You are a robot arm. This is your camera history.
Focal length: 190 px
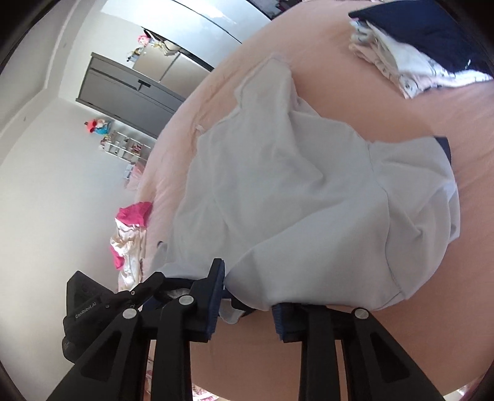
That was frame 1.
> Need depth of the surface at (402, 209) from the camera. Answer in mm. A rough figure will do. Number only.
90
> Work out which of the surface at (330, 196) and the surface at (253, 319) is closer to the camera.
surface at (330, 196)
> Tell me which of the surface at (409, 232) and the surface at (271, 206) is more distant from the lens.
surface at (271, 206)
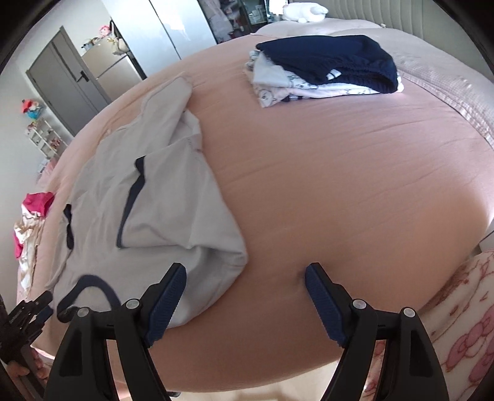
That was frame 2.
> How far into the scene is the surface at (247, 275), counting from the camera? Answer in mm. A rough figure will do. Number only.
127
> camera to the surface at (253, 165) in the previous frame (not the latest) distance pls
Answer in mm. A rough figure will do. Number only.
217
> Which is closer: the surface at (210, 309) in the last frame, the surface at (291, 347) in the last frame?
surface at (291, 347) in the last frame
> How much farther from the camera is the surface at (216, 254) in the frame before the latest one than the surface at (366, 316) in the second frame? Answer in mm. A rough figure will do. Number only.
144
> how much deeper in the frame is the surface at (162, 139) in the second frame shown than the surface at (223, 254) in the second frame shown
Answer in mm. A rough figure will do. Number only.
82
